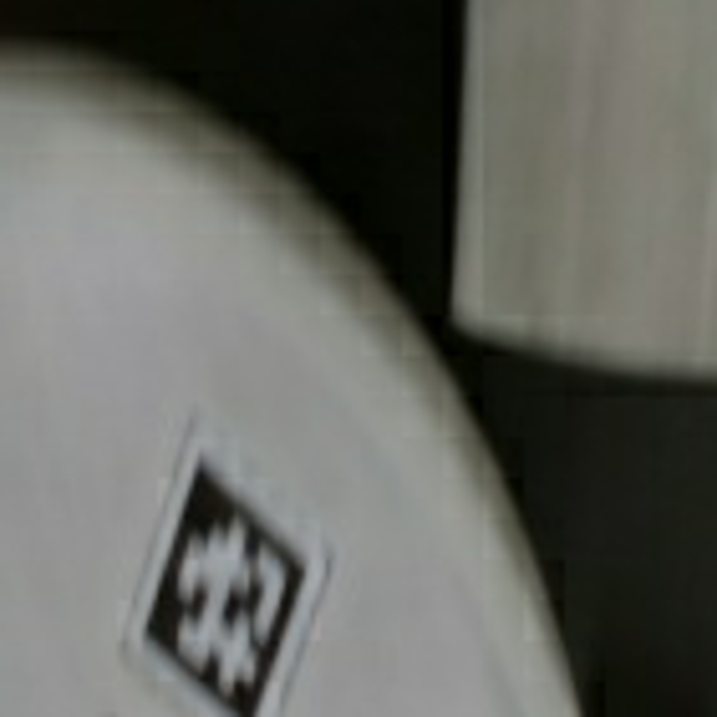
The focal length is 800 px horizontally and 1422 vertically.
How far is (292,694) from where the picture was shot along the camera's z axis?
0.446ft

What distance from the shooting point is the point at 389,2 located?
120 millimetres

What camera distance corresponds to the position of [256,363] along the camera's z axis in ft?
0.413

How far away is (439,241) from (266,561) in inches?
1.60

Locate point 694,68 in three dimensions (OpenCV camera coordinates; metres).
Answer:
(0.037, -0.018, 0.088)

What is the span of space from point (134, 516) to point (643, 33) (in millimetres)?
87

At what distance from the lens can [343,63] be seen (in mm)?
122

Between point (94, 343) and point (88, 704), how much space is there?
3.6cm

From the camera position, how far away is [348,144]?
0.408ft

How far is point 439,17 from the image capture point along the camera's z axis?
0.121 meters

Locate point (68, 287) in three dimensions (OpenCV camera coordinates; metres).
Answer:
(-0.044, -0.006, 0.125)

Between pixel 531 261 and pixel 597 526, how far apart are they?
0.161 feet

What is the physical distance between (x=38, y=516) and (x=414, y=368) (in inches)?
2.45

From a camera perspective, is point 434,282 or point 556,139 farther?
point 434,282

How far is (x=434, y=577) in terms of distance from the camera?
13.2 cm

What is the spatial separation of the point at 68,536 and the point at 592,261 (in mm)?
86

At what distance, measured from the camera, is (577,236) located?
9.2 cm

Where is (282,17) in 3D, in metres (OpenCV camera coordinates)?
(-0.011, -0.029, 0.121)

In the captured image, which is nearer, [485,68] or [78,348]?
[485,68]

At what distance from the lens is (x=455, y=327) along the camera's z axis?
12.9 cm
